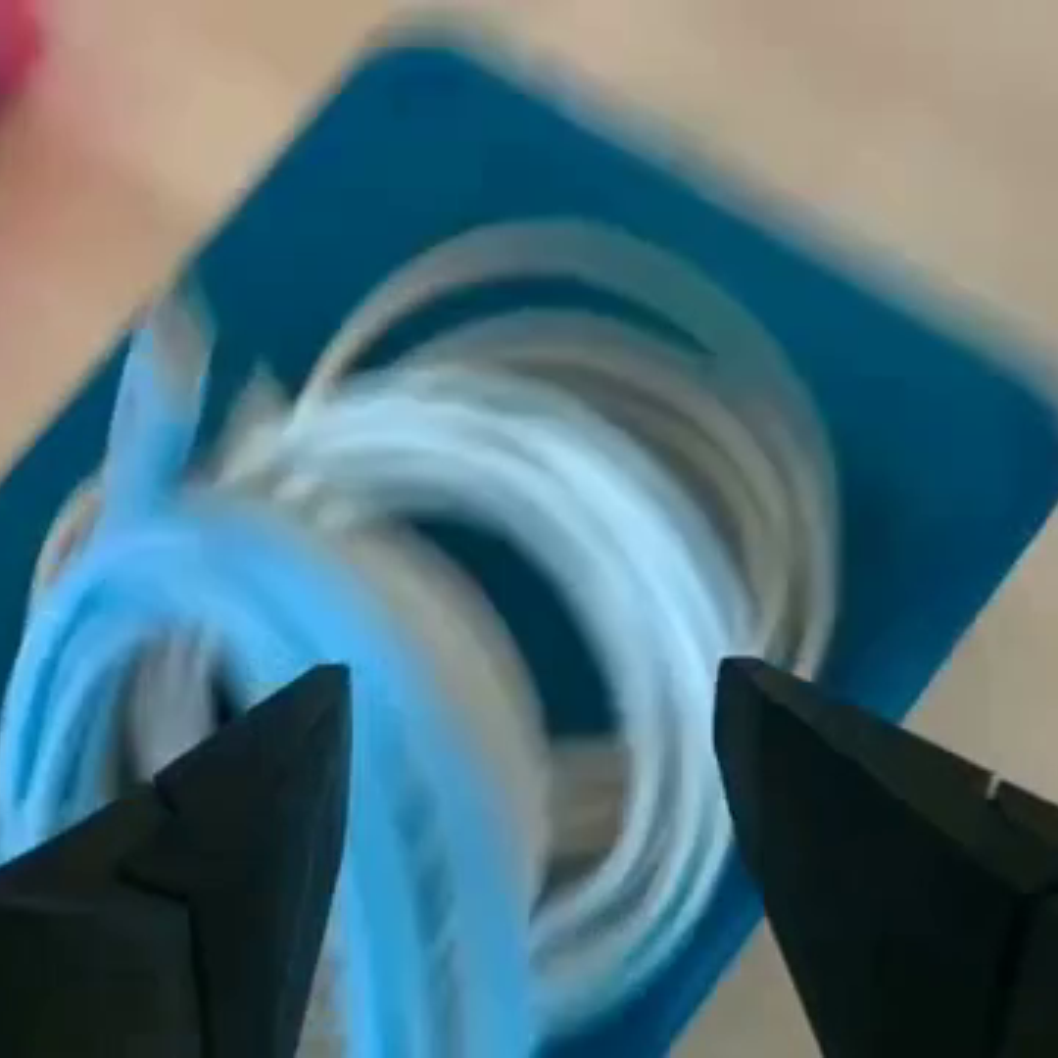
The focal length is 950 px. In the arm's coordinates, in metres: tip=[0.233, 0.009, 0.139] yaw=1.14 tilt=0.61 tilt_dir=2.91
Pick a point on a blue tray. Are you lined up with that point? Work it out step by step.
Blue tray: at (430, 157)
Where the gripper would land if lowered vertically: (554, 730)
Offset right in the image ~ -0.027 m
Offset up in the image ~ 0.145 m
Image right, in the arm's axes = (cos(yaw), sin(yaw)) = (cos(1.14), sin(1.14)) = (0.418, 0.909)
Image up, in the arm's axes = (-sin(yaw), cos(yaw)) = (-0.909, 0.418)
Move = offset right * image right + offset up * image up = -0.027 * (0.418, 0.909) + 0.145 * (-0.909, 0.418) = (-0.143, 0.036) m
Goal = tip + move = (0.233, 0.009) + (-0.143, 0.036) = (0.090, 0.045) m
Distance to move = sqrt((-0.143)**2 + 0.036**2) = 0.147 m
Lined up (within 0.02 m)? 0.147 >= 0.02, so no
